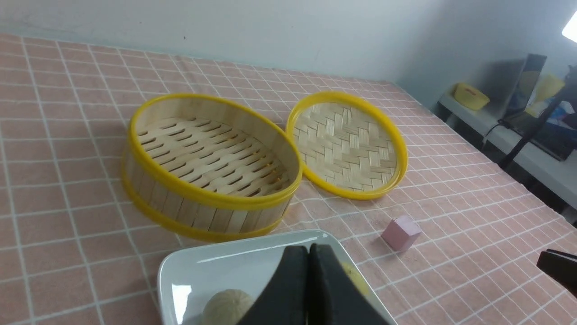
Work out how far the spot at (74, 57) is from the camera's viewpoint. Answer in a sentence. The camera is 65.8 centimeters from the spot at (74, 57).
i need the depth for the spot at (375, 272)
Answer in a sentence. The depth is 52.9 centimeters.
Report the depth value at the spot at (298, 126). Answer in a sentence. I'd estimate 70.2 centimeters.
closer one? the spot at (430, 20) / the spot at (448, 227)
Answer in a sentence. I'd say the spot at (448, 227).
What distance separates the spot at (205, 269) from the camera? Tell me briefly. 42.1 centimeters or so.
Give the depth of the spot at (416, 18) relative to the camera. Tell me briefly. Around 110.0 centimeters.
